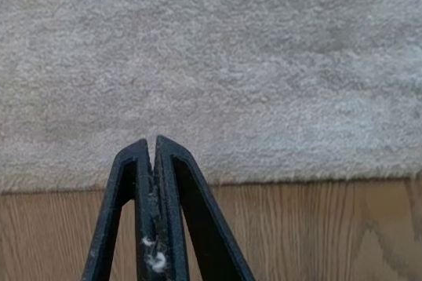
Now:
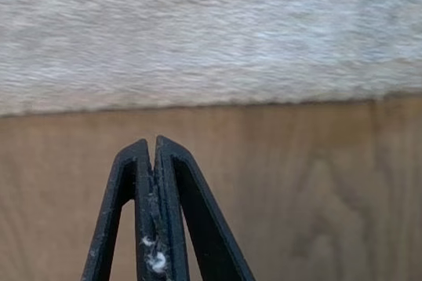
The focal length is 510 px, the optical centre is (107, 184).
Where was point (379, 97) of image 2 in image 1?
[413, 175]
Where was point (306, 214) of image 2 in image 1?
[361, 279]
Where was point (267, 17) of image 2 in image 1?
[321, 113]
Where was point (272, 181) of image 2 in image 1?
[330, 248]
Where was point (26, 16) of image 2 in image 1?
[137, 109]
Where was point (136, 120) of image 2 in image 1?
[218, 194]
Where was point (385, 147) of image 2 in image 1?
out of view
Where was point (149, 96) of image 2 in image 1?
[230, 172]
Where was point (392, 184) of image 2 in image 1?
out of view
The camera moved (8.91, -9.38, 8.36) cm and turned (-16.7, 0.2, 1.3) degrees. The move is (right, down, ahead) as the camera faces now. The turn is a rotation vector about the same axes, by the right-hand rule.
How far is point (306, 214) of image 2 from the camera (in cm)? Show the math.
Same point in image 1: (361, 279)
Lens distortion: small
Corrected for the turn = (361, 279) rotated by (16.7, -0.2, -1.3) degrees = (357, 123)
Disparity in y = 123 - 214 = -91 px
Pixels from centre = 123 - 184 = -61 px
Depth = (focal length × move down - pixels from centre × move ahead) / disparity = (510 × (-9.38) - (-61) × 8.36) / (-91) = (-4783.8 - (-509.96)) / (-91) = -4273.84 / (-91) = 47.0 cm
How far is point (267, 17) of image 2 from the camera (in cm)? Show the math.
Same point in image 1: (321, 113)
Lens distortion: small
Corrected for the turn = (321, 113) rotated by (16.7, -0.2, -1.3) degrees = (335, -55)
Disparity in y = -55 - 17 = -72 px
Pixels from centre = -55 - 184 = -239 px
Depth = (focal length × move down - pixels from centre × move ahead) / disparity = (510 × (-9.38) - (-239) × 8.36) / (-72) = (-4783.8 - (-1998.04)) / (-72) = -2785.76 / (-72) = 38.7 cm
